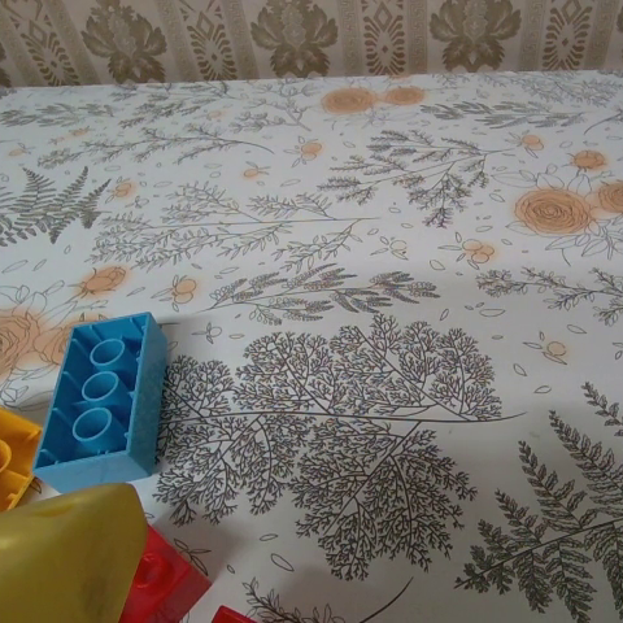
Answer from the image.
**Question:** Which side should I shove the blue lego at <100, 400> from, left or right, so it slides out of the frame across the more distant side edge?
**Answer:** left

**Question:** Rotate the picture 90 degrees clockwise: which edge, top or bottom, is the red lego at <165, 578> now closer to?
**Answer:** top

**Question:** Which side of the frame should the arm head for if it wants to avoid the red lego at <165, 578>: right or left?
**Answer:** right

